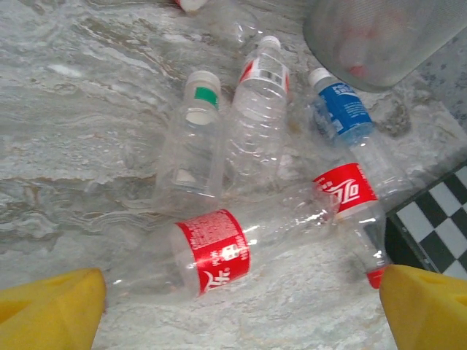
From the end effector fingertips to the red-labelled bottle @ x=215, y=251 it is 0.126 m.
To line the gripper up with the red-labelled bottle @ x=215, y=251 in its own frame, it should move 0.019 m to the left and 0.073 m down.
